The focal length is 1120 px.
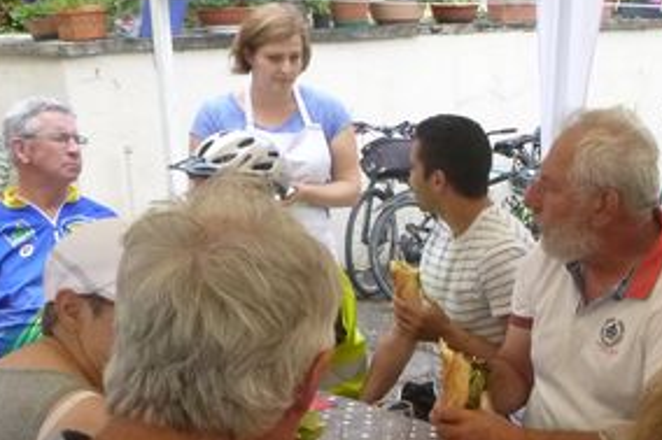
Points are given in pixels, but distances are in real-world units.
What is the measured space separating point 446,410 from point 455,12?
7.84 meters

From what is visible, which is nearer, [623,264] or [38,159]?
[623,264]

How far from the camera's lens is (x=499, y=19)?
419 inches

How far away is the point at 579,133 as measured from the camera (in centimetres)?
318

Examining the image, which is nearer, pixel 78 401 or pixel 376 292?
pixel 78 401

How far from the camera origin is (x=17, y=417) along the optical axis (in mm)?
1960

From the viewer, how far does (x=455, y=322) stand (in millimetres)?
3944

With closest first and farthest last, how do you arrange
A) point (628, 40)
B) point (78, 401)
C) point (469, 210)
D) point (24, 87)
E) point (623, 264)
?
point (78, 401)
point (623, 264)
point (469, 210)
point (24, 87)
point (628, 40)

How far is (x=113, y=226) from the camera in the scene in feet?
7.18

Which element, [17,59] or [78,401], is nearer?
[78,401]

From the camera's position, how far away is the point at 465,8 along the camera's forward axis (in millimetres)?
10230

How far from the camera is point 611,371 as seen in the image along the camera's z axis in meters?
2.98

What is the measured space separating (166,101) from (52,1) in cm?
142

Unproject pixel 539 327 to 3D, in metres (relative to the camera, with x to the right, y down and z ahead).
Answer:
(0.62, 0.32, 3.26)

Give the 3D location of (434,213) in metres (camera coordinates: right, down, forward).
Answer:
(0.38, -0.03, 4.05)

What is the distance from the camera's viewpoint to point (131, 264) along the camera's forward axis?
4.92ft

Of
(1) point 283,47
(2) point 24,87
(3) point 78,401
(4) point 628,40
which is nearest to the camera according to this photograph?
(3) point 78,401

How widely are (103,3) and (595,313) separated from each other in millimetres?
5937

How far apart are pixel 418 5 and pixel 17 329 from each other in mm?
6275

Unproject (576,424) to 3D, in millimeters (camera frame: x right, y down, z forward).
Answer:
(682, 569, 3037)

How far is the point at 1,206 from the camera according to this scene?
4.39 meters

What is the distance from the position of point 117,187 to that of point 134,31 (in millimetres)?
1180

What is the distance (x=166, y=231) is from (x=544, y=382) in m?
1.92
